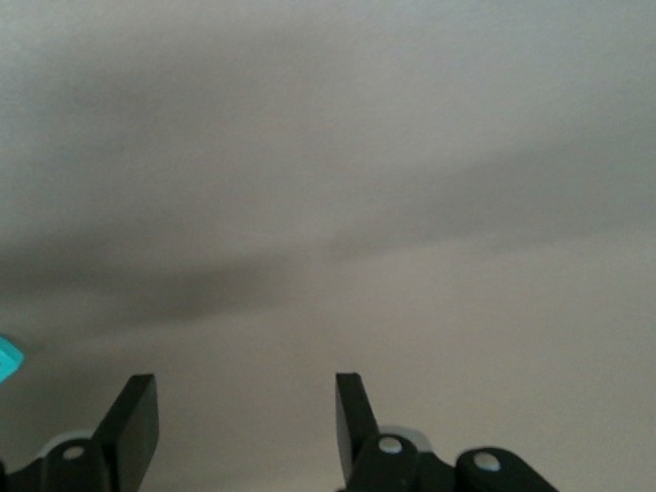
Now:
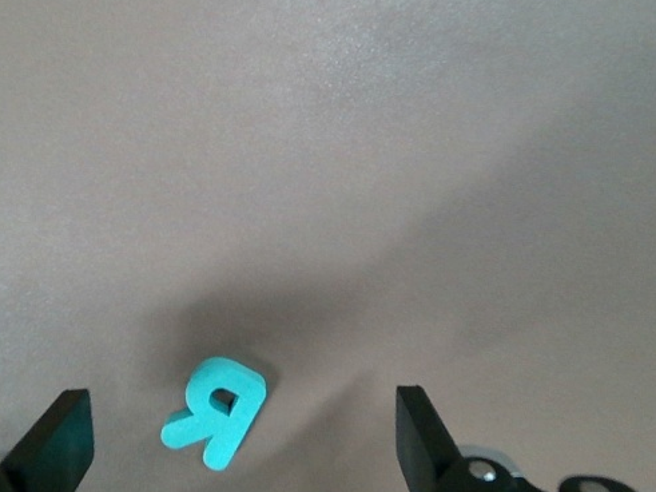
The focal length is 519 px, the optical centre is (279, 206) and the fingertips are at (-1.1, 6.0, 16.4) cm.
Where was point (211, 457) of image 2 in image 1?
out of view
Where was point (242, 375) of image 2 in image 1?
[4, 353]
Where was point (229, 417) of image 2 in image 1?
out of view
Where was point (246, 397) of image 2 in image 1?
[5, 365]
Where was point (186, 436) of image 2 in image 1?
out of view
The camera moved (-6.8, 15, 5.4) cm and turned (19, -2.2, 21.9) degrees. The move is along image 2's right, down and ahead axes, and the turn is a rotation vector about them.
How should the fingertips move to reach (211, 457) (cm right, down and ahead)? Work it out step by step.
Match in image 1: out of view, so can't triangulate
Estimated depth ~ 17.5 cm
Right of the camera = (x - centre x) * depth / focal length = (211 - 279) * 17.5 / 519 = -2.3 cm
Down from the camera = (y - centre y) * depth / focal length = (457 - 206) * 17.5 / 519 = 8.5 cm
From the fingertips = (right, down, depth) - fingertips = (-2.3, 8.5, 17.5) - (-1.1, 6.0, 16.4) = (-1.2, 2.5, 1.1) cm
Between the fingers? no
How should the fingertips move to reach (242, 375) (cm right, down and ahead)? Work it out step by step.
Match in image 1: (4, 353)
Lens distortion: small
Corrected for the turn = (4, 353) rotated by (-19, 2.2, -21.9) degrees = (99, 673)
Disparity in y = 673 - 375 = 298 px
Pixels from centre = 673 - 206 = 467 px
Depth = (focal length * move down - pixels from centre * move ahead) / disparity = (519 * 15 - 467 * 5.4) / 298 = (7785 - 2521.8) / 298 = 5263.2 / 298 = 17.7 cm
Right of the camera = (x - centre x) * depth / focal length = (242 - 279) * 17.7 / 519 = -1.3 cm
Down from the camera = (y - centre y) * depth / focal length = (375 - 206) * 17.7 / 519 = 5.8 cm
From the fingertips = (right, down, depth) - fingertips = (-1.3, 5.8, 17.7) - (-1.1, 6.0, 16.4) = (-0.2, -0.2, 1.3) cm
Between the fingers? maybe
